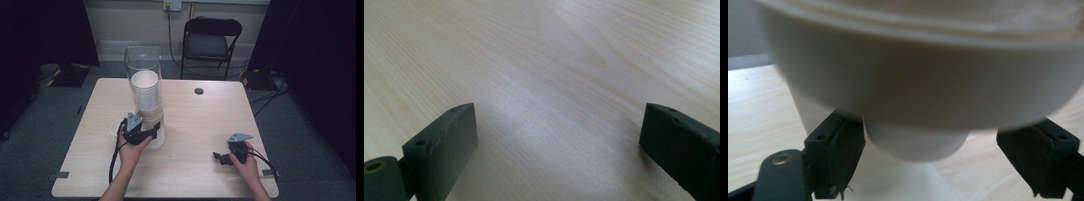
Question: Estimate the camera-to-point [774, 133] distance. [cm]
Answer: 25.1 cm

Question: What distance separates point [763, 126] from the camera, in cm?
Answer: 25.8 cm

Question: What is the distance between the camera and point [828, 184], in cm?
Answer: 6.7 cm

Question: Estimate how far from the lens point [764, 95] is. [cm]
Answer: 31.1 cm

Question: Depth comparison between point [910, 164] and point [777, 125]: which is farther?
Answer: Point [777, 125]

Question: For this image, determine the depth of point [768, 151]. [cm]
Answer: 22.8 cm

